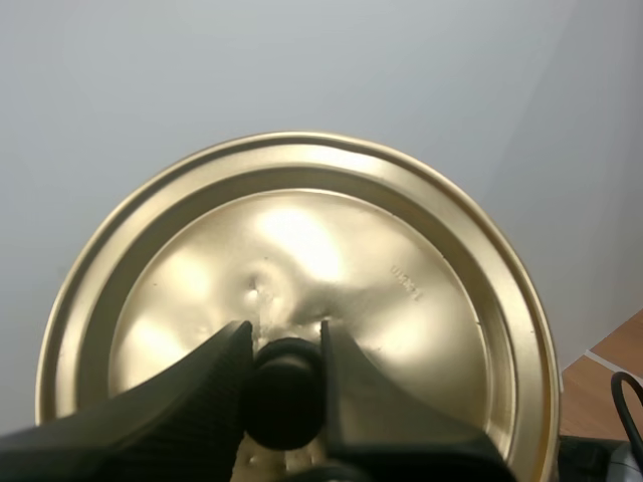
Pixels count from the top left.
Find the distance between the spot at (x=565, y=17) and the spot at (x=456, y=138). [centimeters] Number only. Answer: 20.7
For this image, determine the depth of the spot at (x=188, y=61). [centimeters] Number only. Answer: 34.1
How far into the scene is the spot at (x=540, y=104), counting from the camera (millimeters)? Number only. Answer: 496
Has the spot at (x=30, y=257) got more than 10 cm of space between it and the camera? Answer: Yes
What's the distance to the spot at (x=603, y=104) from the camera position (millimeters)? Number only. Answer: 532
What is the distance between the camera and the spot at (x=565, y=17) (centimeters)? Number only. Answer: 47.7
